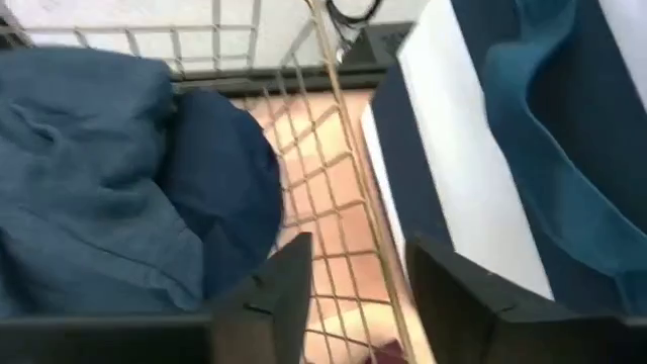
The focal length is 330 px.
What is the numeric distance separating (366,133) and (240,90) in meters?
0.13

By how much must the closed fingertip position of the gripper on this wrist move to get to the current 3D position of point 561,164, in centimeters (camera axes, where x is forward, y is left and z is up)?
(1.3, -7.9, 2.7)

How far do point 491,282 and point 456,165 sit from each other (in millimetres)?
146

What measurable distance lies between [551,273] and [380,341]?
176mm

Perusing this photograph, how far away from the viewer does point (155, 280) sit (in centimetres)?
16.2

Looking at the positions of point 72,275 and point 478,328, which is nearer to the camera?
point 478,328

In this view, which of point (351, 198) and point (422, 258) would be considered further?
point (351, 198)

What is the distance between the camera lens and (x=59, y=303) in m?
0.15

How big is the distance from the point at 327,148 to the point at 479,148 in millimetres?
165

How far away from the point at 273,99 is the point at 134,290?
0.21m

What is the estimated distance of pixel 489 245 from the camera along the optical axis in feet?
0.61

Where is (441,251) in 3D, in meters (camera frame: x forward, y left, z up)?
(0.088, -0.031, -0.018)

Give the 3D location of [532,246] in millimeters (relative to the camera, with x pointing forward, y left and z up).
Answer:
(160, -102, -30)

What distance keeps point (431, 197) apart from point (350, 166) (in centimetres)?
10.8

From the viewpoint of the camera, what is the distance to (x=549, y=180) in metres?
0.13

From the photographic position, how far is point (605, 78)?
0.387 feet

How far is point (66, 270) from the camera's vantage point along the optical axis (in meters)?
0.15

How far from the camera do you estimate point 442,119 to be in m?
0.21

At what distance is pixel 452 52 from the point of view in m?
0.19

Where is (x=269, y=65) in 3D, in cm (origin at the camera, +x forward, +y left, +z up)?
(31.5, 5.4, 11.6)

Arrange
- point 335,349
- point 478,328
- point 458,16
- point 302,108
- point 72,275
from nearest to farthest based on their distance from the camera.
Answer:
1. point 478,328
2. point 72,275
3. point 458,16
4. point 335,349
5. point 302,108

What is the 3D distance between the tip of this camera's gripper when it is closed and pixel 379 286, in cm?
20.7

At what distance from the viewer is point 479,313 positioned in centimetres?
6.2

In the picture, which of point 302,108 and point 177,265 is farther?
point 302,108

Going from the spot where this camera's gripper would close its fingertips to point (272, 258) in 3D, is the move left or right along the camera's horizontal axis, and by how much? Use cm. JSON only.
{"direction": "left", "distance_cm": 2.4}

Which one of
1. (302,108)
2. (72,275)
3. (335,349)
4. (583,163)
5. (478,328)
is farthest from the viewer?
(302,108)

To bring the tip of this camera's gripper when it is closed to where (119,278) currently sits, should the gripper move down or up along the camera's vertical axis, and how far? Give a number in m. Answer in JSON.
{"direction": "down", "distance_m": 0.026}
